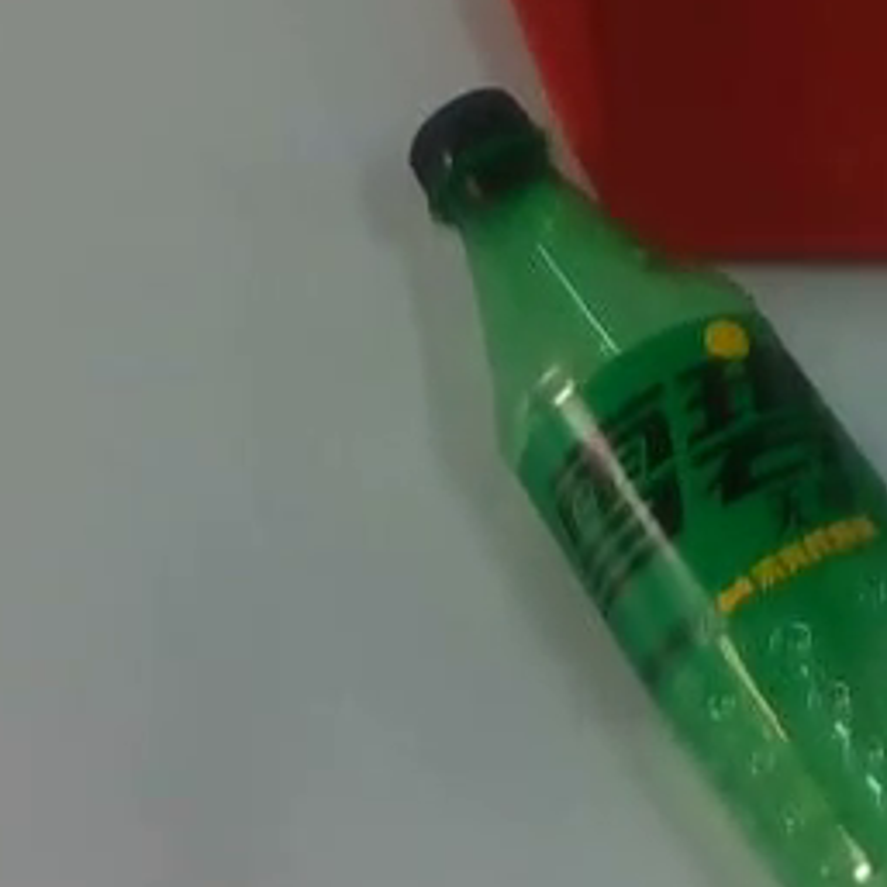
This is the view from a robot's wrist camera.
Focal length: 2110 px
Edge to edge, how wide is the cap near (x=481, y=143)?
(1) 2.7 cm
(2) 1.3 cm
1
